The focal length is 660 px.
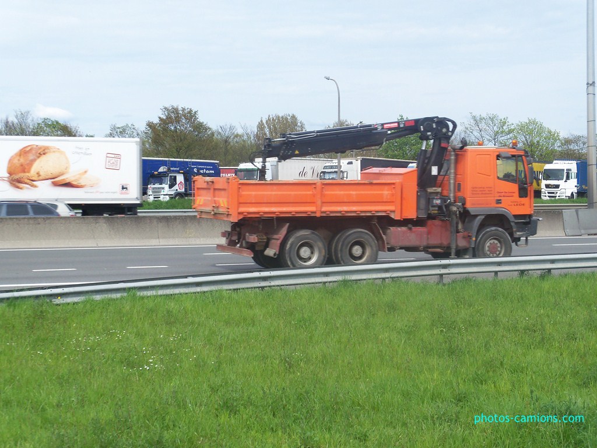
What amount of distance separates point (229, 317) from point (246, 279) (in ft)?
5.03

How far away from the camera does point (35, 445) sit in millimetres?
4402

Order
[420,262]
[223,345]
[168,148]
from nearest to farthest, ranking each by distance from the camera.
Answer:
1. [223,345]
2. [420,262]
3. [168,148]

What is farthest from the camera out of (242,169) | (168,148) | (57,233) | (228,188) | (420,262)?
(168,148)

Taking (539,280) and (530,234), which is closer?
(539,280)

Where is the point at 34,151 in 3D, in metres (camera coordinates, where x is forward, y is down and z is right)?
(29.20, -3.19, -11.72)

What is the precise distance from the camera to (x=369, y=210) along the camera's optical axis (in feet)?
44.4

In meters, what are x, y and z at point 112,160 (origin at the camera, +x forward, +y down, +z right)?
(29.97, -2.88, -8.45)

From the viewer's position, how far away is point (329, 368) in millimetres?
6168

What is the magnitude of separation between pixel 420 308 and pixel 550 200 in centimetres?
4110

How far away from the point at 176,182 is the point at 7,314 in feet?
132

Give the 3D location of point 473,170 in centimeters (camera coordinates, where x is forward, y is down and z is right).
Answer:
(1436, -118, 381)

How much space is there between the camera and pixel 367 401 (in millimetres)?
5254

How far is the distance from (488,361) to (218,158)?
231ft

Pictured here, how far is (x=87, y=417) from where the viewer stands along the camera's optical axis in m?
4.88

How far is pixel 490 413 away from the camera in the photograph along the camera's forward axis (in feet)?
16.3

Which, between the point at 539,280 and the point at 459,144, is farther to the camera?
the point at 459,144

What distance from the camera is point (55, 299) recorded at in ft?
27.8

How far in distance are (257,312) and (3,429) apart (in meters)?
4.03

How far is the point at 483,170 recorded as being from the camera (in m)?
14.4

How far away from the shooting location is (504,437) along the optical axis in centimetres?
454

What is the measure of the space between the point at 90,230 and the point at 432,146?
11168 millimetres

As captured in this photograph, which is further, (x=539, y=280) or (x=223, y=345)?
(x=539, y=280)
